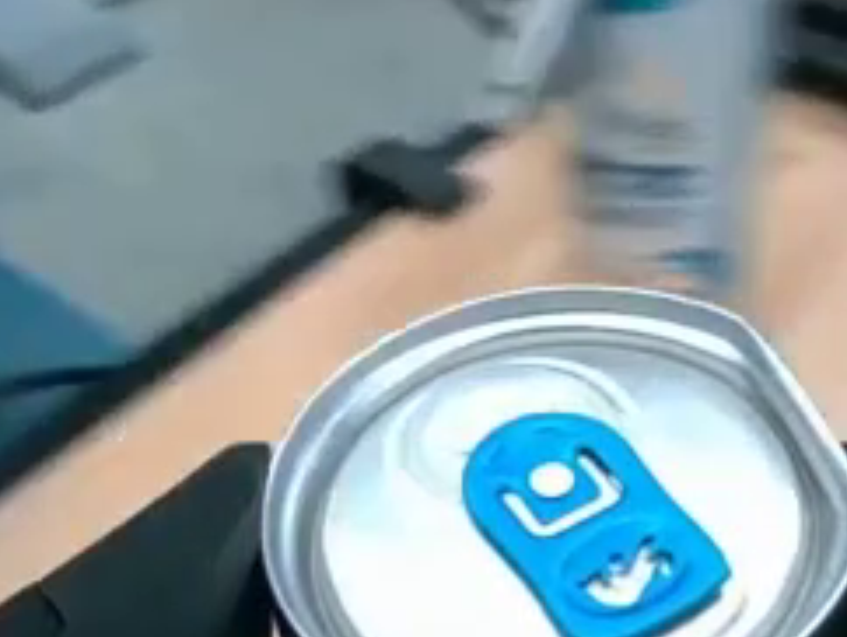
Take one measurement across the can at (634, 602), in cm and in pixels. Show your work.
Real size: about 4.4 cm
Edges: (278, 602), (845, 602)
Apparent size = 845 - 278 = 567 px
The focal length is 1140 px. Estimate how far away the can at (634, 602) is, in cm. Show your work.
Depth = focal length * real size / apparent size = 1140 * 4.4 / 567 = 8.8 cm
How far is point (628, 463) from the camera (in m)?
0.097
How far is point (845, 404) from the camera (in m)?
0.373
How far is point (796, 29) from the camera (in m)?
0.545
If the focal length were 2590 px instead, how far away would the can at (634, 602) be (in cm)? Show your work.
Depth = focal length * real size / apparent size = 2590 * 4.4 / 567 = 20.1 cm
